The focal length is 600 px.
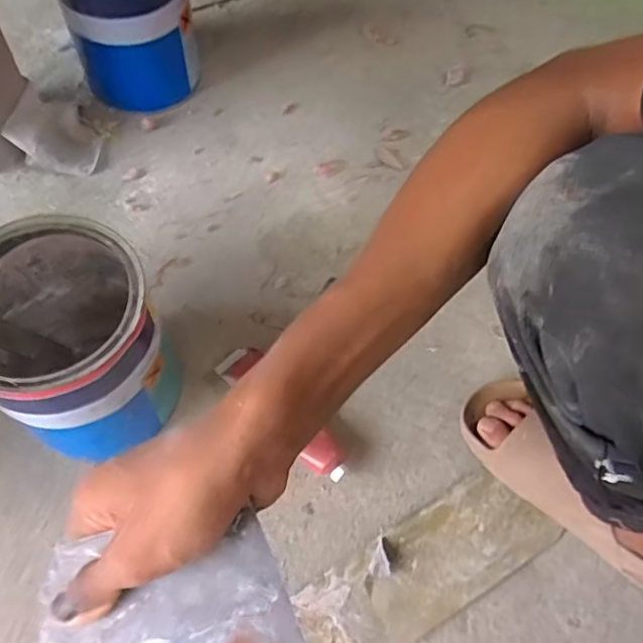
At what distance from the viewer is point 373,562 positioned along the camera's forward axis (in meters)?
0.57

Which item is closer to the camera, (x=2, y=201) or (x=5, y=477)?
(x=5, y=477)

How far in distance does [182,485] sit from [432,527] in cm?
41.8

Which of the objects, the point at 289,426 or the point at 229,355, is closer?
the point at 289,426

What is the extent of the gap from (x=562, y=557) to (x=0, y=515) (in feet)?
1.84

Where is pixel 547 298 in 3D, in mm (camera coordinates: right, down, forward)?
(92, -9, 243)

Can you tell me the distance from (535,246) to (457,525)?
432 millimetres

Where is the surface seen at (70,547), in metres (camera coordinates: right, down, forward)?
(-0.121, 0.109, 0.289)

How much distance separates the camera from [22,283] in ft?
1.92

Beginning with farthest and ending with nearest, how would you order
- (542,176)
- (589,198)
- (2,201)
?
1. (2,201)
2. (542,176)
3. (589,198)

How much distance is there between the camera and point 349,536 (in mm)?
604

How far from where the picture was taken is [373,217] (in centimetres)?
78.1

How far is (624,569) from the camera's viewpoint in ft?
1.92

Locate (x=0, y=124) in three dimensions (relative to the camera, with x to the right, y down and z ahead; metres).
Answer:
(-0.397, -0.244, 0.733)

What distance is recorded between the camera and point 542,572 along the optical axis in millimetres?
594

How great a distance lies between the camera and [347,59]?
0.92m

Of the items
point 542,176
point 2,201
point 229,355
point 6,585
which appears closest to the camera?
point 542,176

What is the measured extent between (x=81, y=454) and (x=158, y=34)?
52.7cm

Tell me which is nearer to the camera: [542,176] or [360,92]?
[542,176]

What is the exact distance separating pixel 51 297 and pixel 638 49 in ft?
1.89

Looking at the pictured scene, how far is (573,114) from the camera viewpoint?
0.30 meters

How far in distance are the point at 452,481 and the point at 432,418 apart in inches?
2.74

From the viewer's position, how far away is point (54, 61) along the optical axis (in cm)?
90.1
